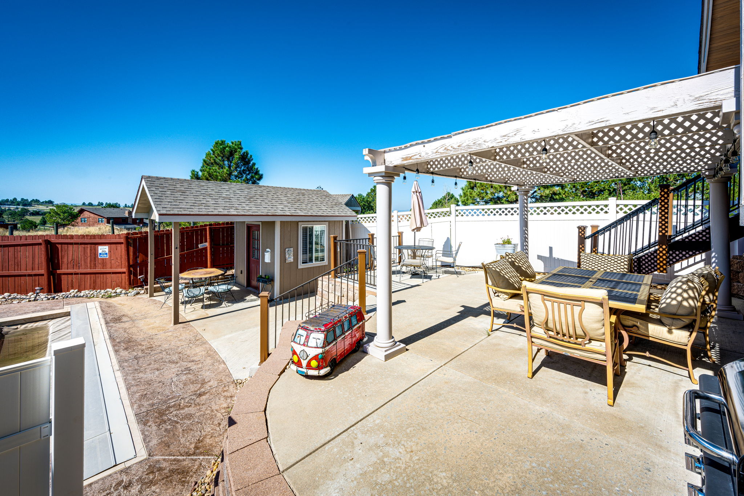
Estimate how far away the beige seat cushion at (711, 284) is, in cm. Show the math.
Edges: (698, 268), (716, 300)
Actual span ≈ 38.4 cm
Apparent span = √((716 − 698)² + (300 − 268)²) = 37 px
Focal length ≈ 310 px
Distance from the camera = focal length × actual span / apparent span = 310 × 38.4 / 37 = 321.7 cm
